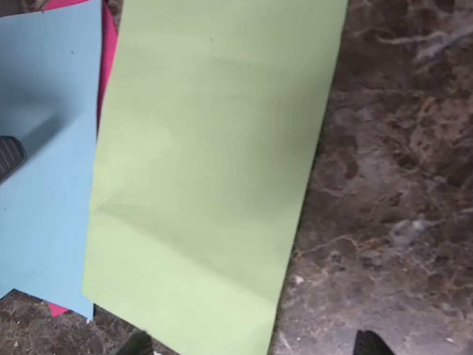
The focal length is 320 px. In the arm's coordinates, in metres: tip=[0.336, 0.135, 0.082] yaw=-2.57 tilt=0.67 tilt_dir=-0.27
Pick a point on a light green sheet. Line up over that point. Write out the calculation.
Light green sheet: at (208, 164)
Going straight down, the gripper lands at: (317, 275)
Error right in the image ≈ -0.063 m
Error up in the image ≈ 0.050 m
Image right, in the arm's axes = (cos(yaw), sin(yaw)) = (cos(-2.57), sin(-2.57)) = (-0.841, -0.541)
Image up, in the arm's axes = (-sin(yaw), cos(yaw)) = (0.541, -0.841)
Move = error right × image right + error up × image up = -0.063 × (-0.841, -0.541) + 0.050 × (0.541, -0.841) = (0.080, -0.008) m
New position = tip + move = (0.336, 0.135) + (0.080, -0.008) = (0.416, 0.127) m
Distance to move = √(0.080² + (-0.008)²) = 0.080 m
Lined up before moving (within 0.02 m)? 0.080 ≥ 0.02, so no
